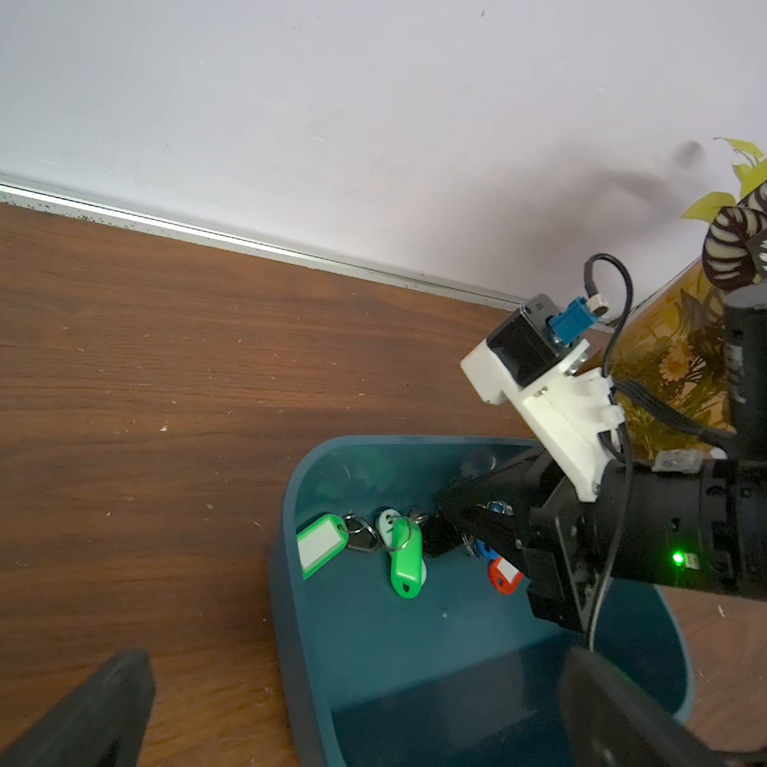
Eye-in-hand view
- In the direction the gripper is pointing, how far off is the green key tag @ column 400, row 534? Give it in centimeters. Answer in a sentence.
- For the fingertips to be even with the green key tag @ column 400, row 534, the arm must advance 15.1 centimeters.
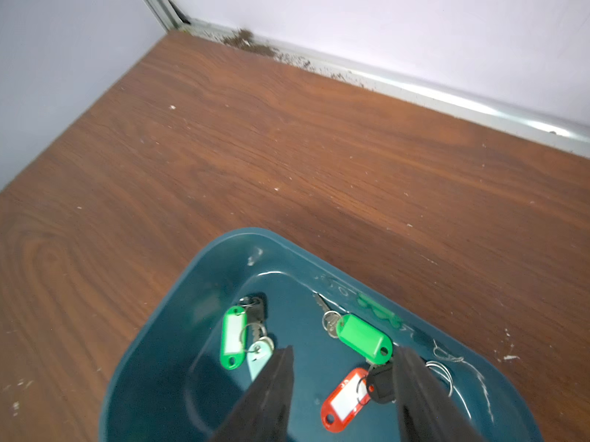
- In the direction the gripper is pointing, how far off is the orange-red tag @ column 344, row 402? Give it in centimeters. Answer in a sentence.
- For the fingertips to be even with the orange-red tag @ column 344, row 402, the arm must advance 5.1 centimeters.
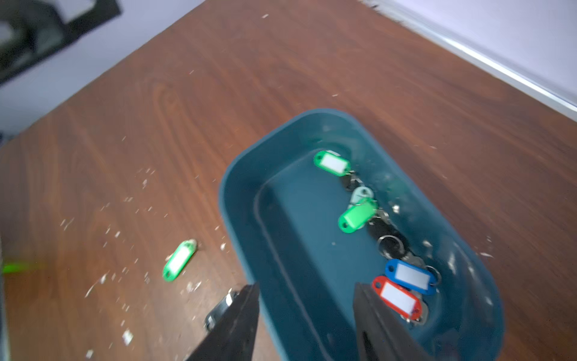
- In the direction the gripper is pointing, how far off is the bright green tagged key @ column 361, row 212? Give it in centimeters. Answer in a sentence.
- For the fingertips to be even with the bright green tagged key @ column 361, row 212, the arm must advance 13.3 centimeters.
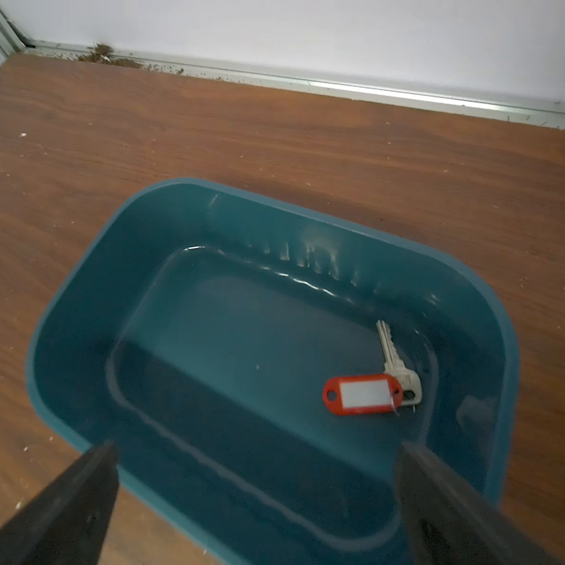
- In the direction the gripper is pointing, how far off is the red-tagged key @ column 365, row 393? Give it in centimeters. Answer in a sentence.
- For the fingertips to be even with the red-tagged key @ column 365, row 393, the arm must advance 8.8 centimeters.
